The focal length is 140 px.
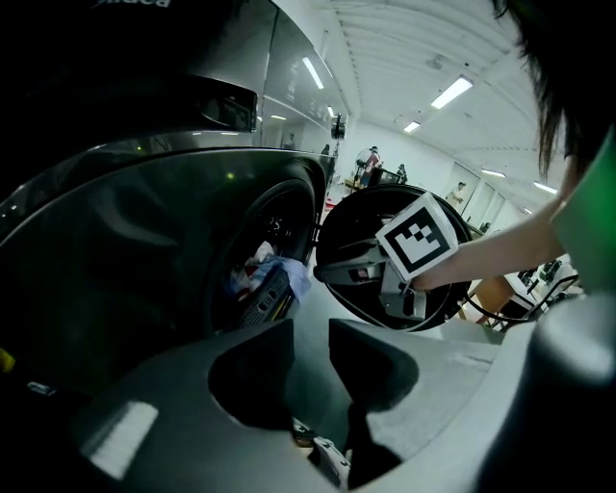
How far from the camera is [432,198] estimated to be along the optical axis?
0.116 metres

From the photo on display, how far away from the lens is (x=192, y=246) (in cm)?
9.1

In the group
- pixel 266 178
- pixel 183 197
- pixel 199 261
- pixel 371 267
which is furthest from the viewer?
pixel 371 267

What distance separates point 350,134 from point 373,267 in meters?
5.736

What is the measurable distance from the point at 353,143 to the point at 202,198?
5735 mm

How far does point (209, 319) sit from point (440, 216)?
0.880 ft

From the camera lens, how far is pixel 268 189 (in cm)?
15.4

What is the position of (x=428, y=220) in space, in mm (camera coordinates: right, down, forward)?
(116, -28, 117)

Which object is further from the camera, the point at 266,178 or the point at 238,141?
the point at 266,178

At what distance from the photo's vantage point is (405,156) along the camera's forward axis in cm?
394.6

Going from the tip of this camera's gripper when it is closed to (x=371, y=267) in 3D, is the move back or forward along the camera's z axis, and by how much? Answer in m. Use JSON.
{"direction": "forward", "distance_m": 0.071}

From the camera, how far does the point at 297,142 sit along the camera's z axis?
15.8 centimetres

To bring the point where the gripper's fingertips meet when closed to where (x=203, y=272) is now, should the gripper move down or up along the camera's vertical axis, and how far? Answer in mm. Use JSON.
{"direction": "up", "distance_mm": 32}

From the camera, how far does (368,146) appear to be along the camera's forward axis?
4177 millimetres

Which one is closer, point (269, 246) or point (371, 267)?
point (371, 267)

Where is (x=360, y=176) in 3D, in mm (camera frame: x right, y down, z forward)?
(1499, -2139, 3916)

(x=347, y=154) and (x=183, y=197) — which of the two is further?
(x=347, y=154)

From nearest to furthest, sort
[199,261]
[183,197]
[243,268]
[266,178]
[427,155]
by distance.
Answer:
[183,197] → [199,261] → [266,178] → [243,268] → [427,155]

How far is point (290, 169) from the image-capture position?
0.178m

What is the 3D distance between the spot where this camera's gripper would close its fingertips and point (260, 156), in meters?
0.147

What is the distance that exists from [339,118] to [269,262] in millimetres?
471

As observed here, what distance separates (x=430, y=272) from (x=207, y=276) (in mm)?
273

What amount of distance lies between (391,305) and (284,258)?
14.67 inches

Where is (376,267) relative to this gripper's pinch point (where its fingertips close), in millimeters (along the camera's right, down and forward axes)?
(80, -29, 69)

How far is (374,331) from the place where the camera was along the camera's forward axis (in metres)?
0.068

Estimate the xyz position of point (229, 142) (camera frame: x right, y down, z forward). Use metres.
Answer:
(-0.055, -0.074, 0.079)

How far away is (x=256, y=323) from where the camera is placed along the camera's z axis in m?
0.356
